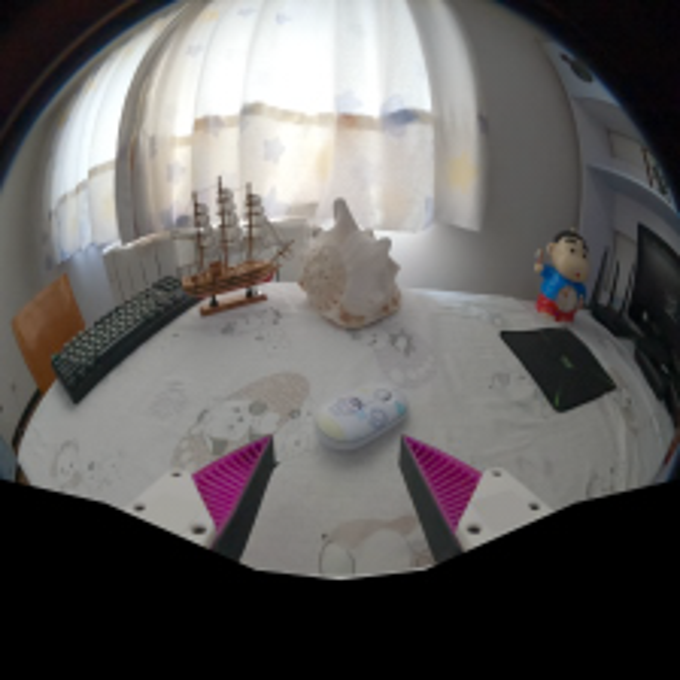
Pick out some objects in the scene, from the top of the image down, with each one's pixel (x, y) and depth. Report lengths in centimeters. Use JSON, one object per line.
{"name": "wooden model ship", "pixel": [232, 253], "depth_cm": 41.9}
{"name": "large conch shell", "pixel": [350, 274], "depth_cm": 39.8}

